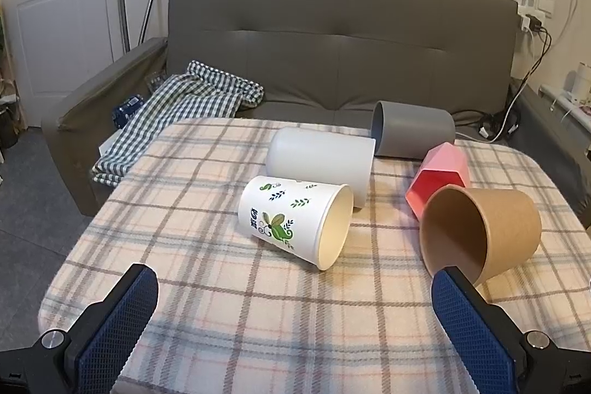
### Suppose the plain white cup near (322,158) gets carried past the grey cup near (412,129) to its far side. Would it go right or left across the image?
right

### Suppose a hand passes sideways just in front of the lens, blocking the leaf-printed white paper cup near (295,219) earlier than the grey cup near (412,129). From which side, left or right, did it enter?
left

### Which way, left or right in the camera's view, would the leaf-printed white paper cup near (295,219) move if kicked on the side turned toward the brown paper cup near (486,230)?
left

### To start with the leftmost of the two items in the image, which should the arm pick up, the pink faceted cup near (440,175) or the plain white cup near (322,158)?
the plain white cup

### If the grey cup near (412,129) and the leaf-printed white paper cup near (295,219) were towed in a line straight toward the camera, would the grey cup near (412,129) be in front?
no

